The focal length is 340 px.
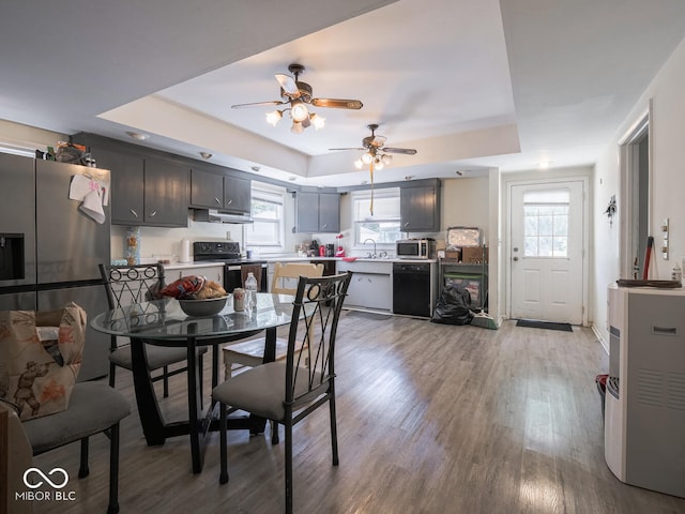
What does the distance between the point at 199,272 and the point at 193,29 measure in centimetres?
279

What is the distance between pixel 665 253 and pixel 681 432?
3.64ft

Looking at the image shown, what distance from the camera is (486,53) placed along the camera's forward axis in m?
2.53

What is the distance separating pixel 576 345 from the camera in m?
3.86

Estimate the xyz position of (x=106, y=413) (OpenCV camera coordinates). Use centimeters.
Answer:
(-96, 64, 140)

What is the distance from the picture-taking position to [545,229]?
16.3 ft

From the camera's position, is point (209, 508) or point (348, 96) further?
point (348, 96)

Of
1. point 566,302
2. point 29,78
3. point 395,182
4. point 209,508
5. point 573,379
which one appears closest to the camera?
point 209,508

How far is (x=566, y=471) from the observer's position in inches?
68.4

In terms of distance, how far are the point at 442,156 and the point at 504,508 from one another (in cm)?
390

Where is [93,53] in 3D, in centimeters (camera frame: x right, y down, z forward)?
(-147, -121, 203)

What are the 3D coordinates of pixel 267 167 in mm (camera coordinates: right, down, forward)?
(-1061, -1256, 4812)

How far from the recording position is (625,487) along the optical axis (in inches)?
64.1

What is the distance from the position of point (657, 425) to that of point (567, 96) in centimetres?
215

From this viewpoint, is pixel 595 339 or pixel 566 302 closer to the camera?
pixel 595 339

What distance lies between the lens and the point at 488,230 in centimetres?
519

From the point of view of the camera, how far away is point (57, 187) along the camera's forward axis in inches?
107

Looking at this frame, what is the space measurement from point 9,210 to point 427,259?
15.8ft

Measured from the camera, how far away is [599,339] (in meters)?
4.01

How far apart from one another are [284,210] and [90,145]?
10.5 ft

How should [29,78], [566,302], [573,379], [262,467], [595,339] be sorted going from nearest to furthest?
1. [262,467]
2. [29,78]
3. [573,379]
4. [595,339]
5. [566,302]

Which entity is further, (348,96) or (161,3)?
(348,96)

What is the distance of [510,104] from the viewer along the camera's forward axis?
345 centimetres
